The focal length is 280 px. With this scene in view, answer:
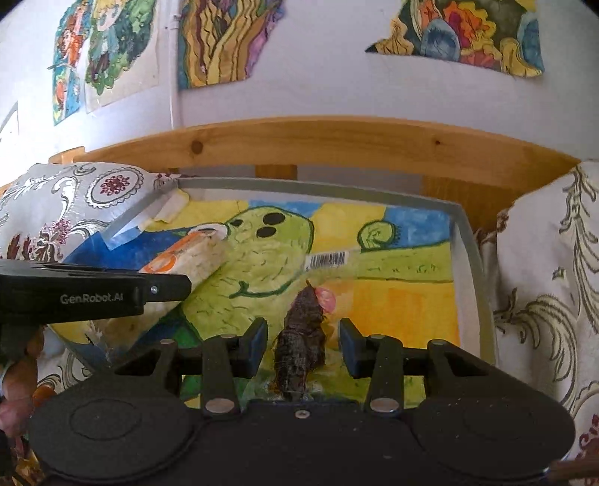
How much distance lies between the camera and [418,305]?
7.43 inches

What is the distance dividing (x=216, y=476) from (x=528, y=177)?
0.328 m

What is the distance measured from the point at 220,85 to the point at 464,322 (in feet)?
1.361

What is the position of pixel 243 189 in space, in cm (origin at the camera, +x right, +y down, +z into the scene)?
(-7.0, -8.1, 32.1)

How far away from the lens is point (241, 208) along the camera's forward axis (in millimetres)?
315

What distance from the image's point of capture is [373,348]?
0.317ft

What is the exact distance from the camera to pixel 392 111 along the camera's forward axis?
0.296m

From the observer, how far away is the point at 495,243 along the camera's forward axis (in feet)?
0.631

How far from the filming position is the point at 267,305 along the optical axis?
201 millimetres

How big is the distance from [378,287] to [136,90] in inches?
20.43

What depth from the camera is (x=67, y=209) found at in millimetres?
247

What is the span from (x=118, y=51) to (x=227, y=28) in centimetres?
27.1

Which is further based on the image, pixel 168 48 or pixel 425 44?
pixel 168 48

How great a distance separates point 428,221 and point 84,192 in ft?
1.299

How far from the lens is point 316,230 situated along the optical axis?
26.9 centimetres

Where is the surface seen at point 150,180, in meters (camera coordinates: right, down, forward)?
(-0.199, -0.101, 0.317)

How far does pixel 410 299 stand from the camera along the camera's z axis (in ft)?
0.638

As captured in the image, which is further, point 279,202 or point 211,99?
point 211,99

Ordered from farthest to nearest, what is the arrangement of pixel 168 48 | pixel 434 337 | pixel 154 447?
pixel 168 48
pixel 434 337
pixel 154 447

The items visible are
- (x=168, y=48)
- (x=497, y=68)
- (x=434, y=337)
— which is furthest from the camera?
(x=168, y=48)

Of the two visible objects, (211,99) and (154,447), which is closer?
(154,447)

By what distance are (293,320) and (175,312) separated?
0.109 metres

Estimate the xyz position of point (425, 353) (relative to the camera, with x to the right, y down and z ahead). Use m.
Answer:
(0.043, 0.033, 0.087)
